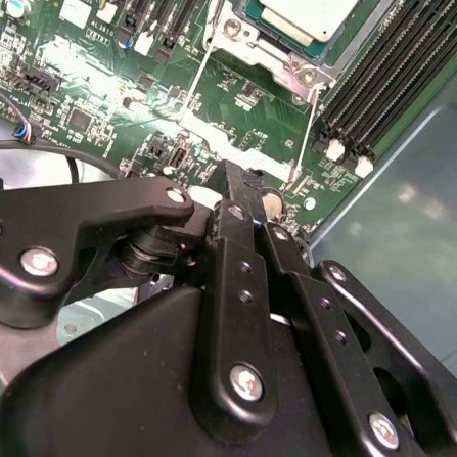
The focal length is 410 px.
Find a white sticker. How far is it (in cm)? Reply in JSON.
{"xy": [75, 11], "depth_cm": 20.1}
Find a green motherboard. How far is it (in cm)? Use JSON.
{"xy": [47, 33], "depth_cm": 20.6}
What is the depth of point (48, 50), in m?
0.211
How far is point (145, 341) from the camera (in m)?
0.070
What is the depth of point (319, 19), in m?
0.192
